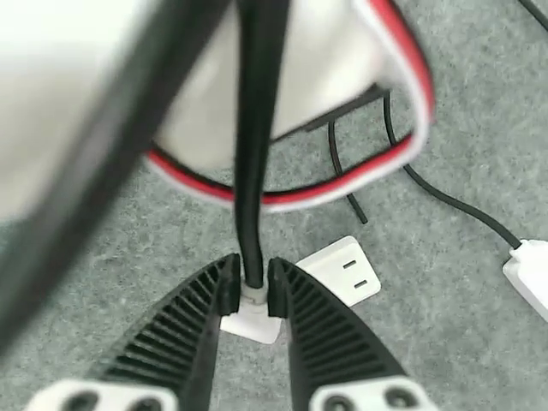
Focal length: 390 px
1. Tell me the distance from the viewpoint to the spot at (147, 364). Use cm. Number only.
8.3
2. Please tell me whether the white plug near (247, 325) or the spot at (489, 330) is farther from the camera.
spot at (489, 330)
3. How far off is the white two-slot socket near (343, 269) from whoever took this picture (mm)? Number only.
218
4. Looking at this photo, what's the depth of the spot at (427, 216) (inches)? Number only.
9.0
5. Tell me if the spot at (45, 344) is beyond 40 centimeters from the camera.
No
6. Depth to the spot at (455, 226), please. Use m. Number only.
0.231
